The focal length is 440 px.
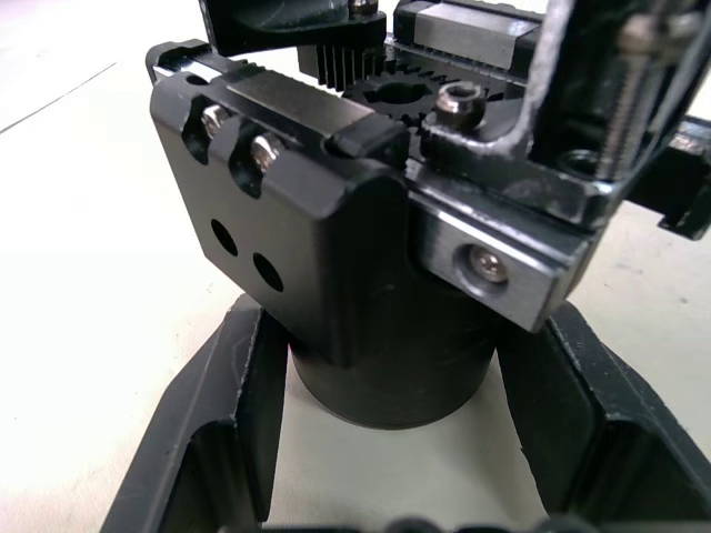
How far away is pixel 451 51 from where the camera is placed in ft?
0.226

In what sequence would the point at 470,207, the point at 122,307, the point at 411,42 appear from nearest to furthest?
the point at 470,207 → the point at 411,42 → the point at 122,307

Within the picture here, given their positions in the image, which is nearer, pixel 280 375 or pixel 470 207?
pixel 470 207

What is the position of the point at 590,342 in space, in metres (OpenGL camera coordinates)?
(0.034, -0.011, -0.064)

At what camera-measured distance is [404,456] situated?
0.274 ft

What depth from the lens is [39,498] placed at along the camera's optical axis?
0.264 feet

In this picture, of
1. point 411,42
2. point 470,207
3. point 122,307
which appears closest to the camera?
point 470,207

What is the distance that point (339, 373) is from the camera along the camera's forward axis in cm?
7.1

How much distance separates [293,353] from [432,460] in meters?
0.033

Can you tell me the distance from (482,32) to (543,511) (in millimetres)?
80

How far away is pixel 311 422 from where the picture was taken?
0.293ft

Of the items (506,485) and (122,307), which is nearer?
(506,485)

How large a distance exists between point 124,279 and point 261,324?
0.221 ft

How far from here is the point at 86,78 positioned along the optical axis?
218mm

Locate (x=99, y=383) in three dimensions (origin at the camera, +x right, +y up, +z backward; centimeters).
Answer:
(-5.6, -2.5, -9.6)

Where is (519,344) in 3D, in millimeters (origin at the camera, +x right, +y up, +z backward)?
(28, -13, -74)

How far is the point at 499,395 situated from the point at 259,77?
7.5cm

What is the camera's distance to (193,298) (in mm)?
111

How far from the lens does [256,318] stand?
0.232 feet

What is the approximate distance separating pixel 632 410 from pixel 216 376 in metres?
0.055

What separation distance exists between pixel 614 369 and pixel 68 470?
0.318ft

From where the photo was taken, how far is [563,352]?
0.206ft

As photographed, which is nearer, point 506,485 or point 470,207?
point 470,207
